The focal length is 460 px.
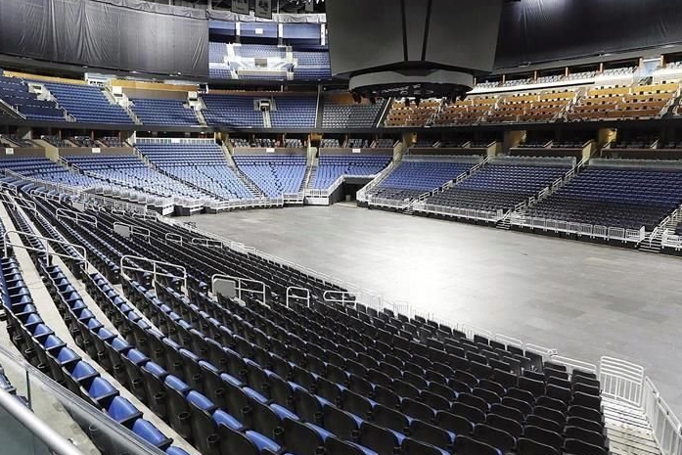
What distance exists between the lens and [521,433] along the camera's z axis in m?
5.44

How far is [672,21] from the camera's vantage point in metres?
22.8

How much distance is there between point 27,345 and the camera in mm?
5193

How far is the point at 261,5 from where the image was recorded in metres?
21.4

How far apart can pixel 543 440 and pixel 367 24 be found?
7090 mm

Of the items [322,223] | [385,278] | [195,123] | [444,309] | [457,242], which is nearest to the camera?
[444,309]

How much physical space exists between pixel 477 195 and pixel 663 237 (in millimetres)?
11093

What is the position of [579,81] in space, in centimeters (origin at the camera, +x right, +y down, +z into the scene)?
(1626, -994, 3199)

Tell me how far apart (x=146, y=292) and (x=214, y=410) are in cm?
580

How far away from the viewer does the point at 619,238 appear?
821 inches

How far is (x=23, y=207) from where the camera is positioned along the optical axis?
15.3 m

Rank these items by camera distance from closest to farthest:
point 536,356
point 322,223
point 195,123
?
point 536,356
point 322,223
point 195,123

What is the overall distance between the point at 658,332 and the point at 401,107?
3288 centimetres

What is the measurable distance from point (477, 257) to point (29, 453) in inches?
698

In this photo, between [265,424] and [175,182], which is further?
[175,182]

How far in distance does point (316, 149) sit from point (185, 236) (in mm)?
25876

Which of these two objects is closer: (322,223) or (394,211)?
(322,223)

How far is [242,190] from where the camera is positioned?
34.6 meters

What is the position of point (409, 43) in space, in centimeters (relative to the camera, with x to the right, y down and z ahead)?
(118, -319, 806)

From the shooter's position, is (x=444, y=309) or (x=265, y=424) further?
(x=444, y=309)

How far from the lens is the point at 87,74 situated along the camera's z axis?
3835 cm

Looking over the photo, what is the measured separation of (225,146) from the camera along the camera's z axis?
41.2 m

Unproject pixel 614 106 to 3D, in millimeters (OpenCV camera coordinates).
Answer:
(16286, -7218, 27976)
